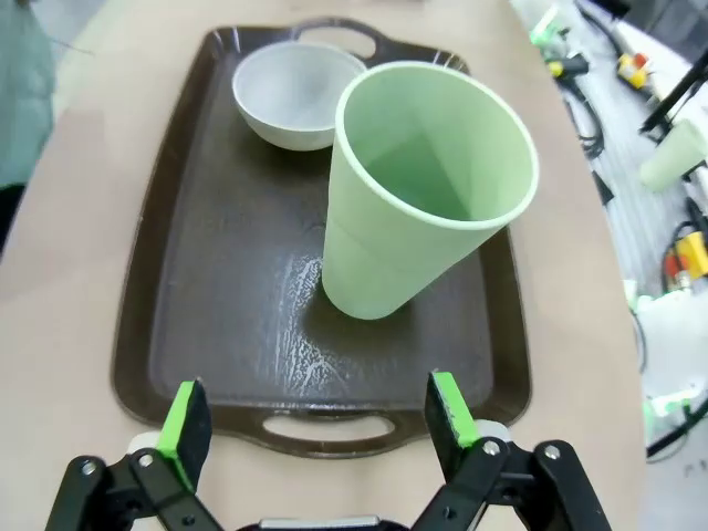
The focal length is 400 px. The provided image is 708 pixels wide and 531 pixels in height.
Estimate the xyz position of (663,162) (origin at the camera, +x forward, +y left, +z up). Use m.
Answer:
(0.574, -0.607, 0.214)

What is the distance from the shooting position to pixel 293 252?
0.976 feet

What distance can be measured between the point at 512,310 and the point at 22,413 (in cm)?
38.6

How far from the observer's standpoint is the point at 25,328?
24.6 cm

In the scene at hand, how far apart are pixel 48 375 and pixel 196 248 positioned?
0.15 m

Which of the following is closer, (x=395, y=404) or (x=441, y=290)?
(x=395, y=404)

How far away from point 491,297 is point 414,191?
12.0 centimetres

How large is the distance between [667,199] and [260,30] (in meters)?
0.82

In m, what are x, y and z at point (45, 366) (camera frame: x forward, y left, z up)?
(0.238, 0.226, -0.070)

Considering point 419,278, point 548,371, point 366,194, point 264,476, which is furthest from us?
point 548,371

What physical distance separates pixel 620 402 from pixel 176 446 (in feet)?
1.20

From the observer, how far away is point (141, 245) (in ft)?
0.85

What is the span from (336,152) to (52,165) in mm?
322

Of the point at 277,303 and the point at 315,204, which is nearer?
the point at 277,303

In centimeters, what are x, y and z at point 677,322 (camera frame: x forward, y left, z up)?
(38.5, -42.4, -6.2)

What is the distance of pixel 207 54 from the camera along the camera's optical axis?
0.35 m

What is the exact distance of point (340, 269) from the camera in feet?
0.74

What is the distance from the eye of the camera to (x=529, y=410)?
11.09 inches

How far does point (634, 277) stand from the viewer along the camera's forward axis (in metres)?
0.54

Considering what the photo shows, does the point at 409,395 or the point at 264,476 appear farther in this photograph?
the point at 409,395

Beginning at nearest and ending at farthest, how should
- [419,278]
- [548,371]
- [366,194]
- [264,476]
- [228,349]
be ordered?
[366,194]
[419,278]
[264,476]
[228,349]
[548,371]

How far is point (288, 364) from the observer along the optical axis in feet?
0.87

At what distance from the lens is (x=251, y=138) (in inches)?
13.13
